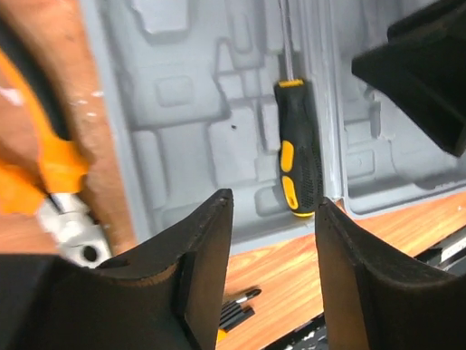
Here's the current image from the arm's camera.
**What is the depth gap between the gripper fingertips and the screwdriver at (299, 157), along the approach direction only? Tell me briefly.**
5.5 centimetres.

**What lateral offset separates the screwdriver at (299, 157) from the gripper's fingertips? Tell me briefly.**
1.5 centimetres right.

